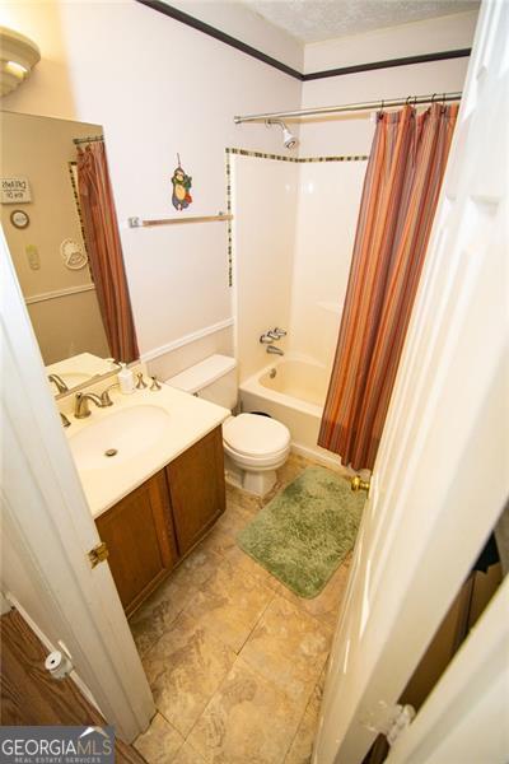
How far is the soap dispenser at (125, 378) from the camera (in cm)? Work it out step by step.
Edges: (124, 364), (128, 393)
Real span ~ 14.4 cm
Span in pixels = sqrt((128 - 124)**2 + (393 - 364)**2) = 29 px
Focal length ~ 330 px
Depth = focal length * real span / span in pixels = 330 * 14.4 / 29 = 163.9 cm
